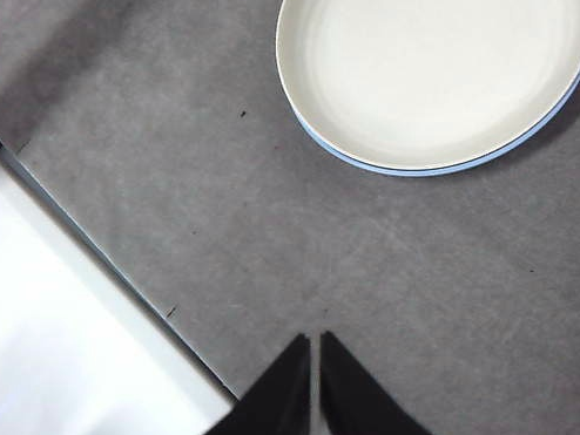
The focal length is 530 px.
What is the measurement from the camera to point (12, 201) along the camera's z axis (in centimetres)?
46.0

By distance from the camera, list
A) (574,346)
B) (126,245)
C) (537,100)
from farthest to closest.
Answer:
1. (126,245)
2. (537,100)
3. (574,346)

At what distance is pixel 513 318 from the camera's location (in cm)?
30.0

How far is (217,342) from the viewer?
360 millimetres

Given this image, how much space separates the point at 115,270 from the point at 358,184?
0.645 feet

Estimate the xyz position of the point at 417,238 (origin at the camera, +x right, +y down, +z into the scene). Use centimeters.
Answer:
(8.1, 1.4, 33.5)

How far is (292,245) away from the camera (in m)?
0.364

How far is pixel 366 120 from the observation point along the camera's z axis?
361 mm

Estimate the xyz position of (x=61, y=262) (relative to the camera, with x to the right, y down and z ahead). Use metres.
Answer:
(-0.178, 0.035, 0.423)

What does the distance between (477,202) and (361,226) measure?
0.075 m

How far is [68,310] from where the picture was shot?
0.407 metres

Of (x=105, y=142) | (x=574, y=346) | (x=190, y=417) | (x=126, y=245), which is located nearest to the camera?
(x=574, y=346)

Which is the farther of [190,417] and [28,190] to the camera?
[28,190]

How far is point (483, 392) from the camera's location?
11.62 inches

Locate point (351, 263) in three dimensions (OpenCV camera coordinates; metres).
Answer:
(0.040, 0.030, 0.345)

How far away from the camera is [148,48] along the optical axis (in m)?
0.464

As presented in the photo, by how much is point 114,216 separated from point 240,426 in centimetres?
36.7

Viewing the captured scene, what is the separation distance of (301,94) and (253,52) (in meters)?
0.082

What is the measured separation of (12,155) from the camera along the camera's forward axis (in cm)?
48.4

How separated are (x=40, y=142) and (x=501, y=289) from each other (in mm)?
396

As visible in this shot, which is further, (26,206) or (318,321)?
(26,206)

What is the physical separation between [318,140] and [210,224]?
10.3 cm

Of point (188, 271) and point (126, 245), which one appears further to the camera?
point (126, 245)
